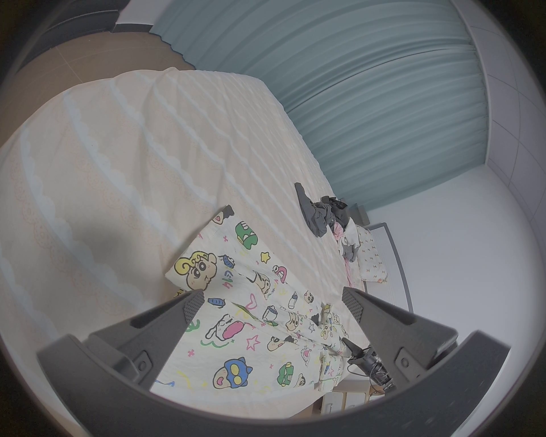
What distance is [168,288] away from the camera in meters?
0.124

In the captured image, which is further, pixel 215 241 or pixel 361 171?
pixel 361 171

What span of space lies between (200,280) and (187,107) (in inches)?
12.07

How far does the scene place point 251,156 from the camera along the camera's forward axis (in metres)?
0.348

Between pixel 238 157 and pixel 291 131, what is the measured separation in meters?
0.685

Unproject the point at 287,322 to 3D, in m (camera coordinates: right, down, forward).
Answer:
(0.026, 0.176, 0.219)

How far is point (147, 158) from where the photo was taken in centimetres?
14.3

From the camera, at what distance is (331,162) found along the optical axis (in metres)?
1.486

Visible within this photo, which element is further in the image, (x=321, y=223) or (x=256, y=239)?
(x=321, y=223)

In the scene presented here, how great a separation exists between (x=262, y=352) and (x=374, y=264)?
155.5cm

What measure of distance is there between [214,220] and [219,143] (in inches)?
6.70

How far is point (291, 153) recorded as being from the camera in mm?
646

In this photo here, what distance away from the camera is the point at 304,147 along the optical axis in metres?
0.974

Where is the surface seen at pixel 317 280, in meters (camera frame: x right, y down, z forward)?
(0.139, 0.191, 0.424)

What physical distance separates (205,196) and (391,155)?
187.1cm

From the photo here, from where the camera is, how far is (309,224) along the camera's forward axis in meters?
0.498

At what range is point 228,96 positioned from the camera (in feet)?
1.188

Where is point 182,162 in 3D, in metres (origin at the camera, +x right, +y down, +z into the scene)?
(-0.130, -0.082, 0.187)

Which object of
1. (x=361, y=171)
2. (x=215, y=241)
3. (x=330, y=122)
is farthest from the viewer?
(x=361, y=171)

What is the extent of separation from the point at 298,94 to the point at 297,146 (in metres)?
0.697

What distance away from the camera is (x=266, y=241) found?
11.44 inches

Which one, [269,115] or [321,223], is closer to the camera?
[321,223]

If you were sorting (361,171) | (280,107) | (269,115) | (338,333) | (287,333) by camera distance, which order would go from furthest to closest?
(361,171), (280,107), (269,115), (338,333), (287,333)
